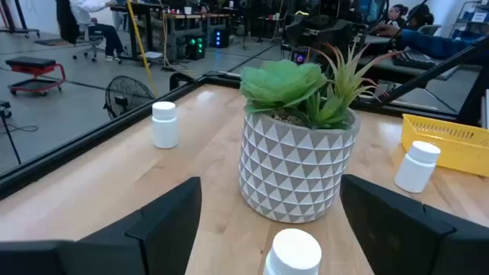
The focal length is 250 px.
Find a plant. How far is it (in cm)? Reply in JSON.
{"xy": [287, 90], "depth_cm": 24.6}
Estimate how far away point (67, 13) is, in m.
2.982
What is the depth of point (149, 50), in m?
3.703
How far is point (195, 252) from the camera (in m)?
0.244
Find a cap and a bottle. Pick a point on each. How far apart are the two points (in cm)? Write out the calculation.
Cap: pixel (296, 248), depth ≈ 18.0 cm
Bottle: pixel (165, 126), depth ≈ 39.0 cm
Difference across the image ≈ 19.3 cm
Depth difference = 39.0 - 18.0 = 21.0 cm
Distance = √(difference across the image² + depth difference²) = √(19.3² + 21.0²) = 28.5 cm
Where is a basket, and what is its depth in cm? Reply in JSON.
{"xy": [464, 156], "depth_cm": 42.7}
